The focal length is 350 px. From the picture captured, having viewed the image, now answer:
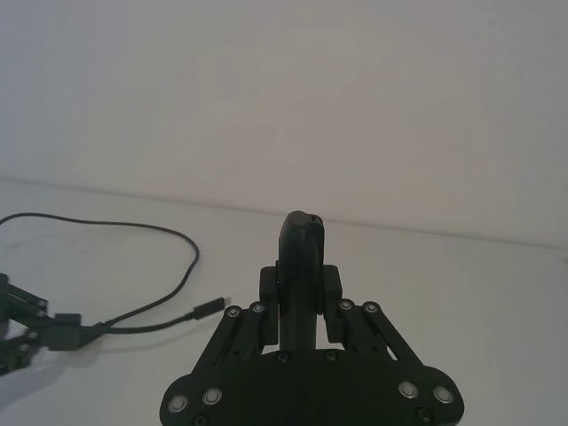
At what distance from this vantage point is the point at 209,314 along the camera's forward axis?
0.331 metres

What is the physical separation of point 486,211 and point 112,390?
46.5 centimetres

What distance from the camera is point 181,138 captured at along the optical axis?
54.7 cm

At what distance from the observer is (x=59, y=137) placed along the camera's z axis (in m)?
0.608

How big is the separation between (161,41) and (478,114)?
16.84 inches

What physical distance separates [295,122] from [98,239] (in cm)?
30.7

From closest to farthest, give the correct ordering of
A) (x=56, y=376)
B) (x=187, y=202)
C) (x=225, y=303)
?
(x=56, y=376), (x=225, y=303), (x=187, y=202)

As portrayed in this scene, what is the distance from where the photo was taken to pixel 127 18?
1.594ft

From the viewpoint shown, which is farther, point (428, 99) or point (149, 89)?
point (149, 89)

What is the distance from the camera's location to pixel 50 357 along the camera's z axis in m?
0.290

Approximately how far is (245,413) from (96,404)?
0.224 meters

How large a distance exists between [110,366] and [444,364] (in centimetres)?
26.9

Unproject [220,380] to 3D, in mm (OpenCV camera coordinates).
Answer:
(-19, 50, 103)

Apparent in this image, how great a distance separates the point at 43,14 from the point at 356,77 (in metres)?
0.475

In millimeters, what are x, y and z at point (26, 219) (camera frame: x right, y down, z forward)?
(-385, 10, 512)

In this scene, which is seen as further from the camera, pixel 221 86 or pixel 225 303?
pixel 221 86

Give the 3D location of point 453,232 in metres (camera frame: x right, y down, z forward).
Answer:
(0.232, 0.028, 0.479)

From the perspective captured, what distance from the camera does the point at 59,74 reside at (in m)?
0.552

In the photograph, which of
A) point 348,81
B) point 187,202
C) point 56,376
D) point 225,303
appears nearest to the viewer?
point 56,376

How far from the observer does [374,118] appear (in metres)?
0.448

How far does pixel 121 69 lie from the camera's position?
522mm

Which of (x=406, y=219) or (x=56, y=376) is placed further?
(x=406, y=219)

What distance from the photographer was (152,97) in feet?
1.736
